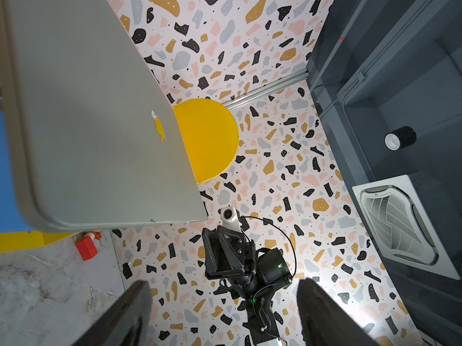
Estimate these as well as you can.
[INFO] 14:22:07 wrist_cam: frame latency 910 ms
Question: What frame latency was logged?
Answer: The logged frame latency was 910 ms.

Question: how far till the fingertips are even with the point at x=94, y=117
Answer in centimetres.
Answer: 4.3 centimeters

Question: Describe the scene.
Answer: The view is tilted, with a large pale grey panel at the upper left and a wall or surface covered in a terrazzo-style pattern behind it. A yellow rounded shape, a black device with cables and a small red object are near the panel. Blue-grey shelving or framing runs down the right side, and two dark, blurry gripper fingers show at the bottom.

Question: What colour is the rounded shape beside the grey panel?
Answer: Yellow

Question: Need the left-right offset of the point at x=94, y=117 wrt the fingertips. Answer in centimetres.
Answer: left by 6.8 centimeters

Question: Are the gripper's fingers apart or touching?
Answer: Apart

